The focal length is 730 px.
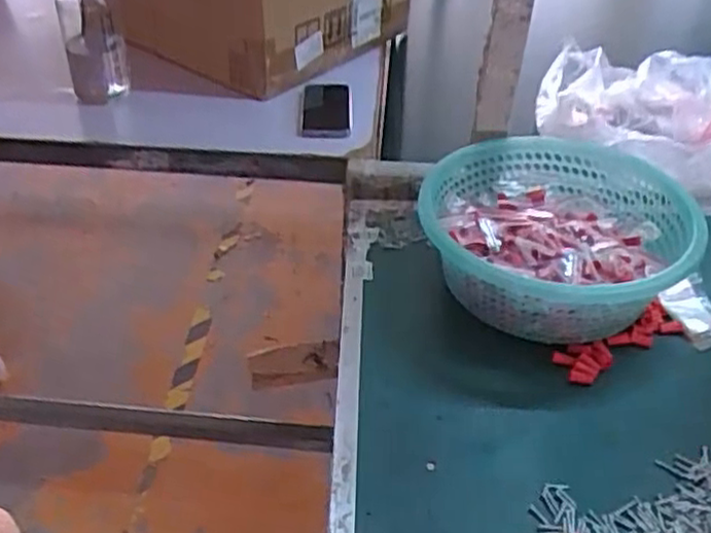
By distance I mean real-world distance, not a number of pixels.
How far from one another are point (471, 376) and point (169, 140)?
0.57 metres

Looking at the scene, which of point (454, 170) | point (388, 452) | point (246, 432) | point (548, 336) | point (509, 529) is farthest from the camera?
point (246, 432)

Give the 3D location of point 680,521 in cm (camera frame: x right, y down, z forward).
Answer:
(25.3, 19.8, 57.7)

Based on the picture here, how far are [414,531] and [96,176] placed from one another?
174.9 centimetres

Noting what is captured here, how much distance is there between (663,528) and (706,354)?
0.22m

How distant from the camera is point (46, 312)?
1.94 meters

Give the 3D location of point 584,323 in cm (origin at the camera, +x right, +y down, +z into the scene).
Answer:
(21.6, 5.4, 69.7)

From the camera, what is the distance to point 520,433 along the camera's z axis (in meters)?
0.65

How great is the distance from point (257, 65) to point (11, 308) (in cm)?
123.6

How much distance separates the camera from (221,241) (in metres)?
2.09

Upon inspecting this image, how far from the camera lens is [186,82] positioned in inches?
46.15

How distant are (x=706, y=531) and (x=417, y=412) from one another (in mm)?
245

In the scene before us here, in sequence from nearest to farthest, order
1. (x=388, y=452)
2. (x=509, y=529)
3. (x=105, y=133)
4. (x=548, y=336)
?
(x=509, y=529) < (x=388, y=452) < (x=548, y=336) < (x=105, y=133)

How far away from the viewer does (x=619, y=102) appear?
104.0cm

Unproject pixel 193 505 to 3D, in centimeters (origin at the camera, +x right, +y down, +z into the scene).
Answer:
(-33.3, 49.2, 149.2)

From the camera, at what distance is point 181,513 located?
1485mm

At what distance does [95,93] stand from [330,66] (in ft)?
1.20

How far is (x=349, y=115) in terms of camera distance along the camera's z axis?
3.754ft

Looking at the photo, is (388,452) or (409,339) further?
(409,339)

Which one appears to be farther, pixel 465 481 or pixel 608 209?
pixel 608 209

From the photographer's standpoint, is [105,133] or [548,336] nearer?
[548,336]

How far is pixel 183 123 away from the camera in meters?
1.06

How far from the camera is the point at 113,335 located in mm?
1858
